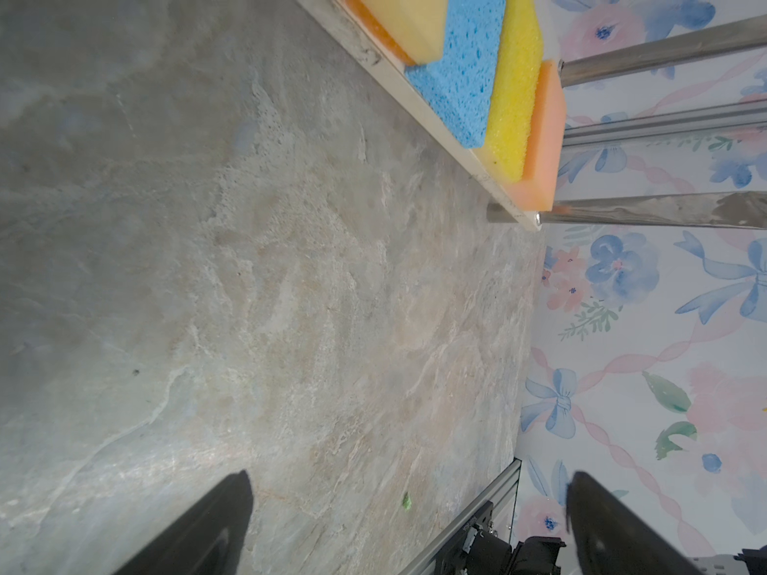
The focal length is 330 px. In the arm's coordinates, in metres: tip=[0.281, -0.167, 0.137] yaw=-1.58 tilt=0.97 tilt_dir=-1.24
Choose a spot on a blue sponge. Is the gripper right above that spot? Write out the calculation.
Blue sponge: at (453, 82)
Going straight down, the gripper lands at: (198, 378)
Offset right in the image ≈ 0.111 m
Offset up in the image ≈ 0.146 m
Image right, in the arm's axes = (cos(yaw), sin(yaw)) = (cos(-1.58), sin(-1.58)) = (-0.009, -1.000)
Image up, in the arm's axes = (-sin(yaw), cos(yaw)) = (1.000, -0.009)
Move = offset right * image right + offset up * image up = 0.111 * (-0.009, -1.000) + 0.146 * (1.000, -0.009) = (0.145, -0.112) m
Goal = tip + move = (0.281, -0.167) + (0.145, -0.112) = (0.426, -0.279) m
Distance to move = sqrt(0.145^2 + (-0.112)^2) = 0.183 m
Lined up (within 0.02 m)? 0.183 >= 0.02, so no
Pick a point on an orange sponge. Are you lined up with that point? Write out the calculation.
Orange sponge: at (531, 192)
Going straight down, the gripper lands at: (198, 378)
Offset right in the image ≈ 0.248 m
Offset up in the image ≈ 0.103 m
Image right, in the arm's axes = (cos(yaw), sin(yaw)) = (cos(-1.58), sin(-1.58)) = (-0.009, -1.000)
Image up, in the arm's axes = (-sin(yaw), cos(yaw)) = (1.000, -0.009)
Move = offset right * image right + offset up * image up = 0.248 * (-0.009, -1.000) + 0.103 * (1.000, -0.009) = (0.101, -0.249) m
Goal = tip + move = (0.281, -0.167) + (0.101, -0.249) = (0.382, -0.416) m
Distance to move = sqrt(0.101^2 + (-0.249)^2) = 0.269 m
Lined up (within 0.02 m)? 0.269 >= 0.02, so no
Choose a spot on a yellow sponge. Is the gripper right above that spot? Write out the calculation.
Yellow sponge: at (502, 154)
Going straight down, the gripper lands at: (198, 378)
Offset right in the image ≈ 0.183 m
Offset up in the image ≈ 0.123 m
Image right, in the arm's axes = (cos(yaw), sin(yaw)) = (cos(-1.58), sin(-1.58)) = (-0.009, -1.000)
Image up, in the arm's axes = (-sin(yaw), cos(yaw)) = (1.000, -0.009)
Move = offset right * image right + offset up * image up = 0.183 * (-0.009, -1.000) + 0.123 * (1.000, -0.009) = (0.121, -0.184) m
Goal = tip + move = (0.281, -0.167) + (0.121, -0.184) = (0.402, -0.351) m
Distance to move = sqrt(0.121^2 + (-0.184)^2) = 0.220 m
Lined up (within 0.02 m)? 0.220 >= 0.02, so no
